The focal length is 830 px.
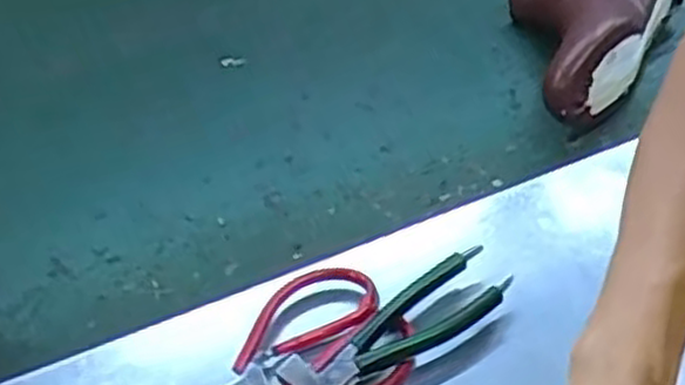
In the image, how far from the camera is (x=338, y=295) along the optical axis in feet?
1.952

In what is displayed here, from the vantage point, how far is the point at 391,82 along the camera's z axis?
82.6 centimetres

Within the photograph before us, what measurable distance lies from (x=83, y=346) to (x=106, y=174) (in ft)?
0.933

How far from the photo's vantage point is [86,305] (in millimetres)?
633

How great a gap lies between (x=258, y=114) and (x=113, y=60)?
199 millimetres

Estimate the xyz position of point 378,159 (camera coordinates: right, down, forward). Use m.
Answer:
(0.033, -0.028, 0.734)

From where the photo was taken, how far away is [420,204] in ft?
2.272

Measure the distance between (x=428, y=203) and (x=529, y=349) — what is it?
17.5cm

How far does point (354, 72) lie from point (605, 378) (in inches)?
22.09

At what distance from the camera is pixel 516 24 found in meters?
0.824

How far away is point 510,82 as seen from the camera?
797 millimetres

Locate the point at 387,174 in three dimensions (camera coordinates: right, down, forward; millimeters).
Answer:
(40, -14, 719)

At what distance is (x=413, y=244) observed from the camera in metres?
0.622

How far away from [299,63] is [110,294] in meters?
0.301

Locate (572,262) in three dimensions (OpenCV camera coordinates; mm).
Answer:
(174, 52, 612)

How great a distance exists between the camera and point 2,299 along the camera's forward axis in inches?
25.40

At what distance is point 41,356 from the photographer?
23.42 inches
